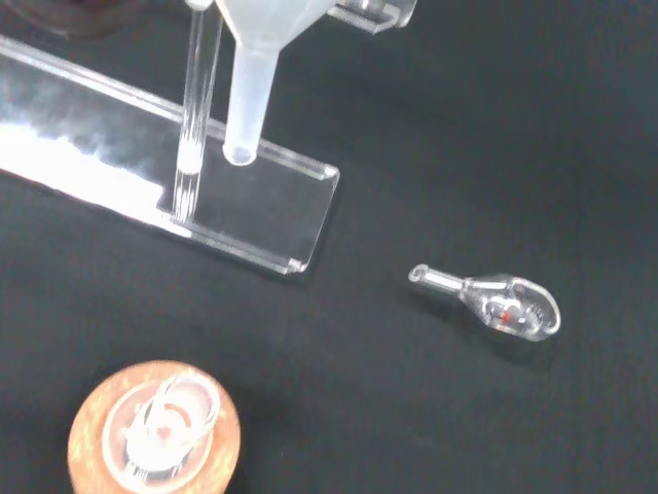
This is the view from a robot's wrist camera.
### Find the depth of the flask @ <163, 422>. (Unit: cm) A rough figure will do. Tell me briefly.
The z-distance from the camera to the flask @ <163, 422> is 29 centimetres.

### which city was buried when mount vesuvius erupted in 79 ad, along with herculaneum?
pompeii

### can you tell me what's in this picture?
it shows lab gear on a dark surface, with a small pear-shaped glass flask lying on its side, a glass piece sitting on a brown ring, and a whitish plastic funnel by a clear plastic stand.

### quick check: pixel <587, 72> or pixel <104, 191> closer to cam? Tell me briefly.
From the camera's viewpoint, the closer of pixel <587, 72> and pixel <104, 191> is pixel <104, 191>.

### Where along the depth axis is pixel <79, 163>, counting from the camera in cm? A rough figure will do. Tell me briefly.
Relative to the camera, pixel <79, 163> sits at a depth of 41 centimetres.

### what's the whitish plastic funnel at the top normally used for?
pouring liquids into narrow openings

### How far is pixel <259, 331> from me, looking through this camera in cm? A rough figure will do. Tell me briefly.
Measured from the camera, pixel <259, 331> is 38 centimetres away.

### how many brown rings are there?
there's one brown ring.

